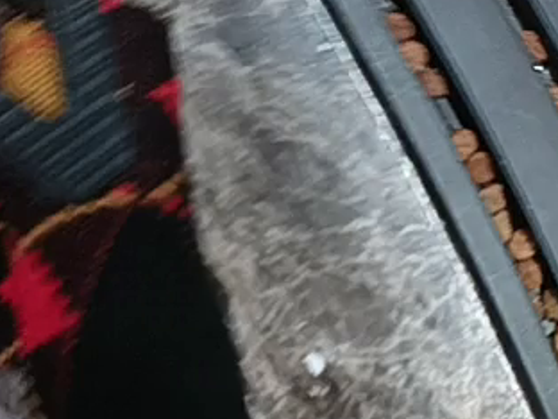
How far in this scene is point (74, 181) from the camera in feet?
0.359

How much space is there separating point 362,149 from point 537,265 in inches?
2.13

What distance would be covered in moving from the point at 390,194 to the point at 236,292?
0.042m

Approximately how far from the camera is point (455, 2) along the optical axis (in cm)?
14.2

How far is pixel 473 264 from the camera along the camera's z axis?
0.461 feet

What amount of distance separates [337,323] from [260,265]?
22 millimetres

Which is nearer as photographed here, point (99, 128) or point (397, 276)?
point (99, 128)

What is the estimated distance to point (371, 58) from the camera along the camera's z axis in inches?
5.59

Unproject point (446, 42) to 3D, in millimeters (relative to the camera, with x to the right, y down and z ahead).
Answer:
(41, -40, 142)

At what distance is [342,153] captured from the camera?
141 mm

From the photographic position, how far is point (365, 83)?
0.466ft

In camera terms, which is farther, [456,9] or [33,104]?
[456,9]

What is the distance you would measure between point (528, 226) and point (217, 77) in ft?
0.274

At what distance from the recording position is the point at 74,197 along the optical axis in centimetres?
11.1

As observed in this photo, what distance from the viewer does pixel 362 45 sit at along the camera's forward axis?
142 mm

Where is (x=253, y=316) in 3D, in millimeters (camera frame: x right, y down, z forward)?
(-6, 24, 140)

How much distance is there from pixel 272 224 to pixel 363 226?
0.069 feet

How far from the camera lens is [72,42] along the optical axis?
107 mm

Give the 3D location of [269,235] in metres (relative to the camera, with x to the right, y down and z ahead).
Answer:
(-0.002, 0.006, 0.141)

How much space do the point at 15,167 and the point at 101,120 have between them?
0.019 meters

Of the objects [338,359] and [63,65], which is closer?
[63,65]
